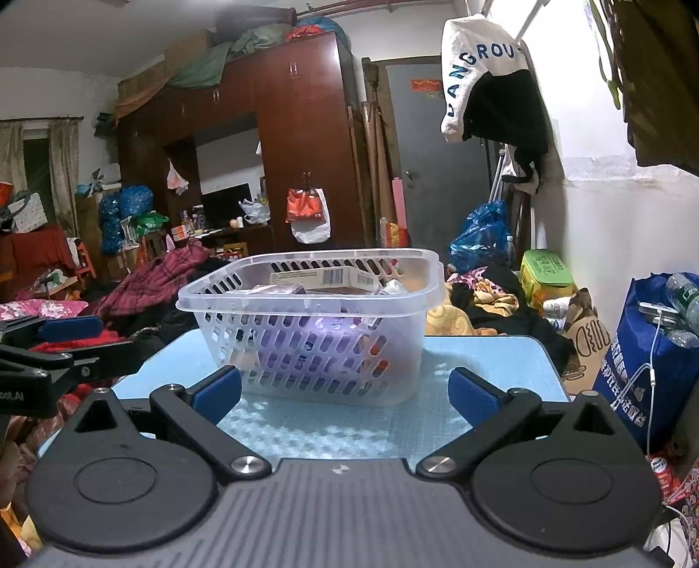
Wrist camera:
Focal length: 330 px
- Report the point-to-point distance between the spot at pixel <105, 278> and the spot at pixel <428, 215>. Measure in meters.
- 3.29 m
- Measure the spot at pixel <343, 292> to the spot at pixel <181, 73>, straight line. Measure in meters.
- 3.33 m
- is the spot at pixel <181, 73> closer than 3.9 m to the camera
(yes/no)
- yes
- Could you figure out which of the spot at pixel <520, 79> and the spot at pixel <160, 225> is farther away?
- the spot at pixel <160, 225>
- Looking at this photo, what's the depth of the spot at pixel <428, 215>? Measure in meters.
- 2.64 m
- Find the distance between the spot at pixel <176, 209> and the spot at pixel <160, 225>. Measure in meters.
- 0.27 m
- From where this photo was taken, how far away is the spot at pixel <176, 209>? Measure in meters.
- 2.94 m
